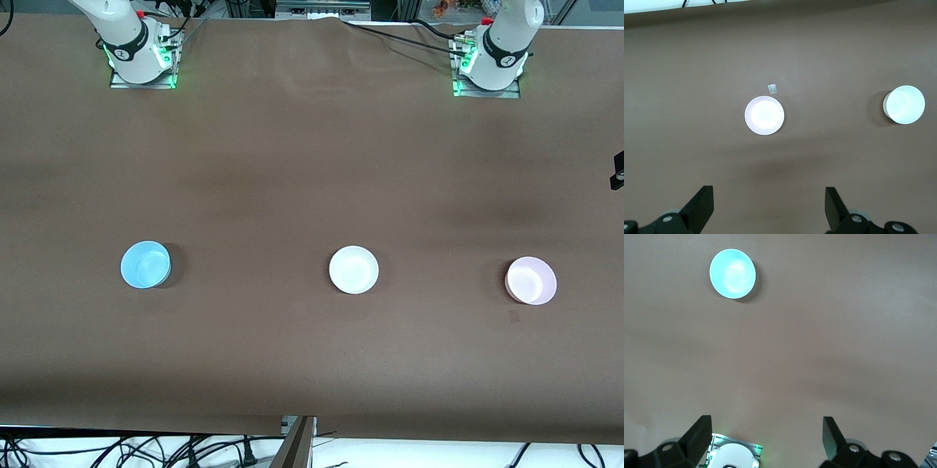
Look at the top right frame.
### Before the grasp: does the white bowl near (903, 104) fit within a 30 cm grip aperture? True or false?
true

